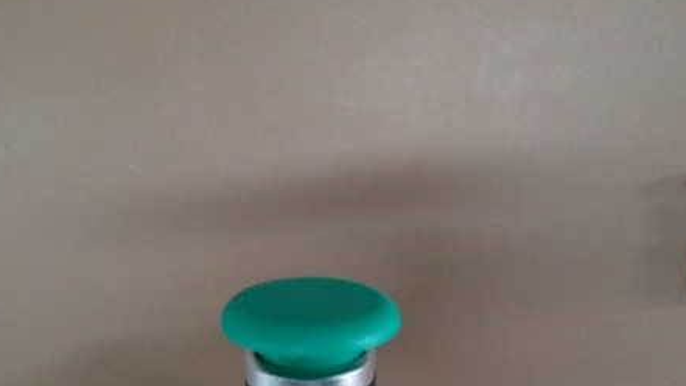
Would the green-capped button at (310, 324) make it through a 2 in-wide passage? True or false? true
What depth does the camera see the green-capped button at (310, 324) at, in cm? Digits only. 12.2
